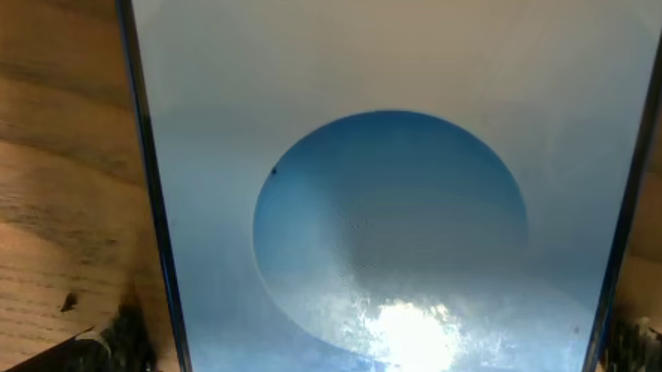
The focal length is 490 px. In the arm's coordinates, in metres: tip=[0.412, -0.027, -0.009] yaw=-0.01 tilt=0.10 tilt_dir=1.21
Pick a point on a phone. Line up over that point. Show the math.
Phone: pixel (400, 60)
Going straight down, the gripper lands at: (374, 351)
Gap right in the image ≈ 0.003 m
Gap up in the image ≈ 0.057 m
Image right, in the arm's axes = (cos(yaw), sin(yaw)) = (cos(-0.01), sin(-0.01)) = (1.000, -0.010)
Image up, in the arm's axes = (-sin(yaw), cos(yaw)) = (0.010, 1.000)
Move = gap right · image right + gap up · image up = 0.003 · (1.000, -0.010) + 0.057 · (0.010, 1.000) = (0.004, 0.057) m
New position = tip + move = (0.412, -0.027) + (0.004, 0.057) = (0.416, 0.030) m
Length of the move = √(0.004² + 0.057²) = 0.057 m
Lined up before the move (within 0.02 m)? 0.057 ≥ 0.02, so no
